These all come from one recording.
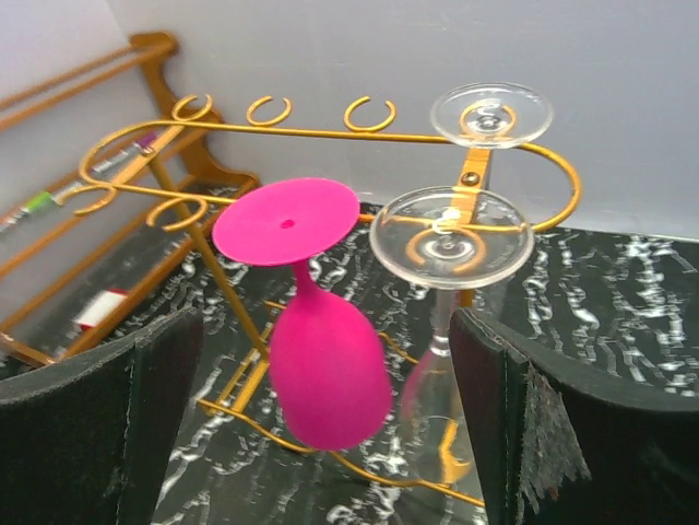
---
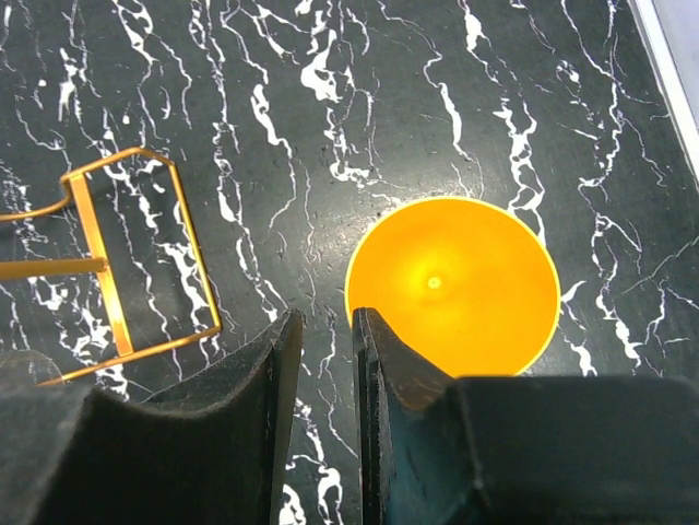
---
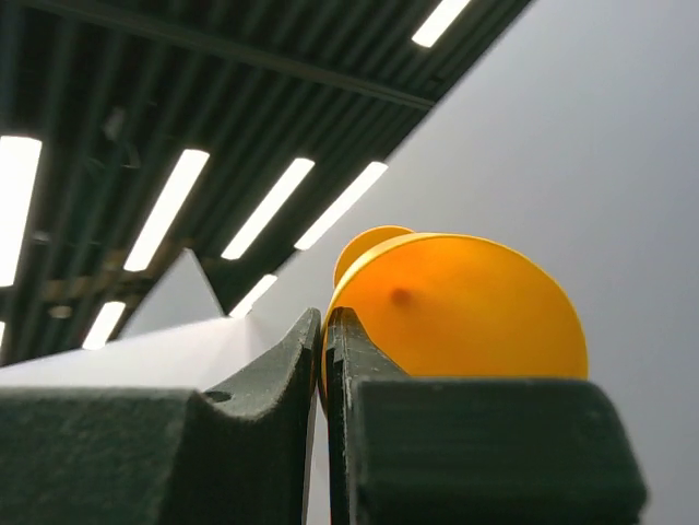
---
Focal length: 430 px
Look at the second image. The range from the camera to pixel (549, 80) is 322 millimeters.
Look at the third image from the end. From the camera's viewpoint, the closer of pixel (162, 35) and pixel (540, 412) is pixel (540, 412).
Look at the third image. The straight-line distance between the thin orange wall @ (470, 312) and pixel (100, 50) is 1935 millimeters.
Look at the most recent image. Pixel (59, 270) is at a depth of 2597 millimeters.
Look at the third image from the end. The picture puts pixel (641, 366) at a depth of 485 millimeters.
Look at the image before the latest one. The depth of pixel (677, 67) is 311 millimeters.
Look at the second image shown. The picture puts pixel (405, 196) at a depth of 338 millimeters.
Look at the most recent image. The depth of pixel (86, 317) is 3076 millimeters.
